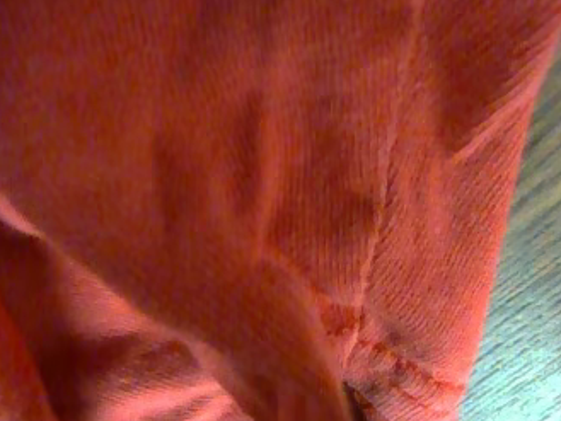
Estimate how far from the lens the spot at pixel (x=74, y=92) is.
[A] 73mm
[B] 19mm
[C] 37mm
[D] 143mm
A
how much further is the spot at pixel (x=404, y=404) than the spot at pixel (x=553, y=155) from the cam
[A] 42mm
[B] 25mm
B
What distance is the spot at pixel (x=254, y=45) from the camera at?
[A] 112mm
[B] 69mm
B
